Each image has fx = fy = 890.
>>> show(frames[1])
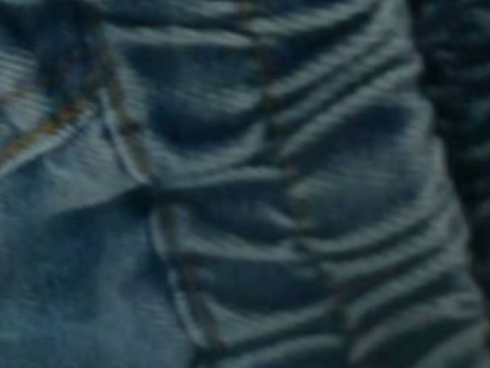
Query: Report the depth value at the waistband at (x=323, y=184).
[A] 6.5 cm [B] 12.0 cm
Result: B
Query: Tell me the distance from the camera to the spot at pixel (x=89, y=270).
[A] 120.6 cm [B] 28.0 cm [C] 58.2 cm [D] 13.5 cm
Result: D
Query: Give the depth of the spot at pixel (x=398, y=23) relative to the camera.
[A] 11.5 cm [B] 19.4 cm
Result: A
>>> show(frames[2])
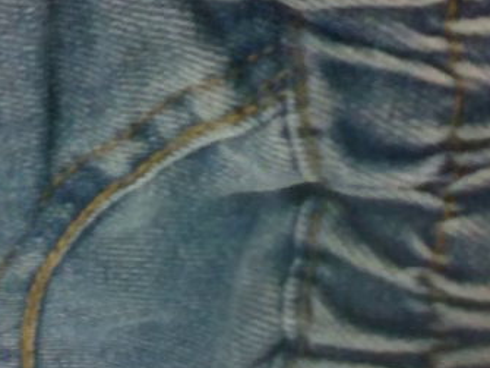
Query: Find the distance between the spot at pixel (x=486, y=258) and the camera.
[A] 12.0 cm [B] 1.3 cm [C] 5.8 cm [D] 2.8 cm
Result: A
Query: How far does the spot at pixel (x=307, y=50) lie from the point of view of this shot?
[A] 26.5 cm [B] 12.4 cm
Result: B
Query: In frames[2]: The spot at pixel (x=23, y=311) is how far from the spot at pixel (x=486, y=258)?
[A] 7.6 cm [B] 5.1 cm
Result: A
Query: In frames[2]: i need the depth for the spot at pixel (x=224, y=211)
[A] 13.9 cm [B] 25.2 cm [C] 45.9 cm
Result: A
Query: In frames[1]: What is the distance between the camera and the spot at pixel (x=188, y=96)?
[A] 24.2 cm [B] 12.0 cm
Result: B
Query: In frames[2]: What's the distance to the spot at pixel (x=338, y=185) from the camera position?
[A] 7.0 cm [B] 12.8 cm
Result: B
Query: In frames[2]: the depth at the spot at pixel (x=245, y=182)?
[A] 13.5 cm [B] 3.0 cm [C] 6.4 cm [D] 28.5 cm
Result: A
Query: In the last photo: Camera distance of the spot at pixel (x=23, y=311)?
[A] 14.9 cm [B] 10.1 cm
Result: A
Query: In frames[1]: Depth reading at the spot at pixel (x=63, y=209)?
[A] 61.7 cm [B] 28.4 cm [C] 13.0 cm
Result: C
